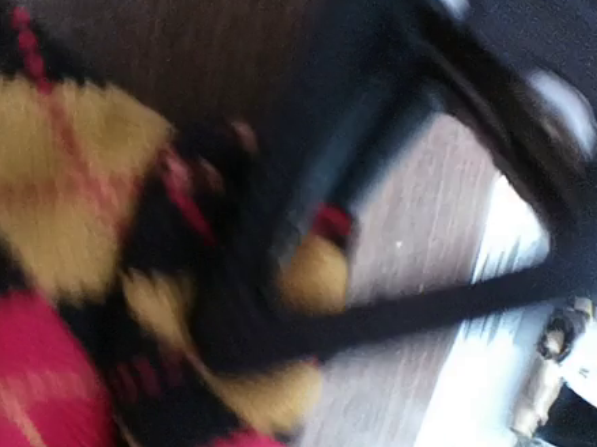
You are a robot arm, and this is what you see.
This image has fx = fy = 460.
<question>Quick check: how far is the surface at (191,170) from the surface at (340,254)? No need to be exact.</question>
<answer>The distance is about 0.03 m.</answer>
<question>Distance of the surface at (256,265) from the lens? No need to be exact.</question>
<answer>Its depth is about 0.07 m.</answer>
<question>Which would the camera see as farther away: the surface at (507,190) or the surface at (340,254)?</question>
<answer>I think the surface at (507,190).</answer>
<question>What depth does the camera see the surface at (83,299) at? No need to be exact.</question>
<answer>Its depth is about 0.06 m.</answer>
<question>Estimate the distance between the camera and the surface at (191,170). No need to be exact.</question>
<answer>Around 0.07 m.</answer>
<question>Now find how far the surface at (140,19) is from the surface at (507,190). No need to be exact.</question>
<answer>0.21 m</answer>
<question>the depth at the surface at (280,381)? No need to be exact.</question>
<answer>0.07 m.</answer>
